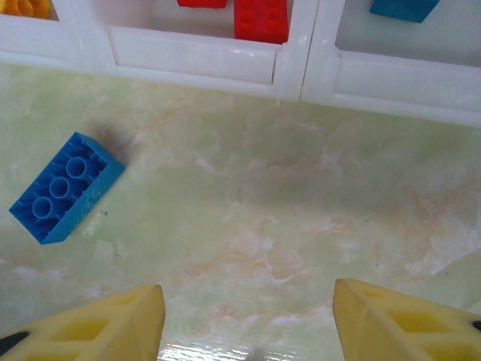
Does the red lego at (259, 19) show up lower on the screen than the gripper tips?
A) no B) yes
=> A
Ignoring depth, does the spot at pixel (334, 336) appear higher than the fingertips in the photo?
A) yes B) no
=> B
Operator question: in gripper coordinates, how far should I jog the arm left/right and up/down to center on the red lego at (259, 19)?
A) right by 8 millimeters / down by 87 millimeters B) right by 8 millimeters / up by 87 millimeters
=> B
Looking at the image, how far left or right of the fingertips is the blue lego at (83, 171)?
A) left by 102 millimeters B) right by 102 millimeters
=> A
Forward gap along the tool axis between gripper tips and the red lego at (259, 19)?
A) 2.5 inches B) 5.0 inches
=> B
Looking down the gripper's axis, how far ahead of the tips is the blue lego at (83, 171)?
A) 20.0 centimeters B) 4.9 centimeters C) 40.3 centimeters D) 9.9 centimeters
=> D
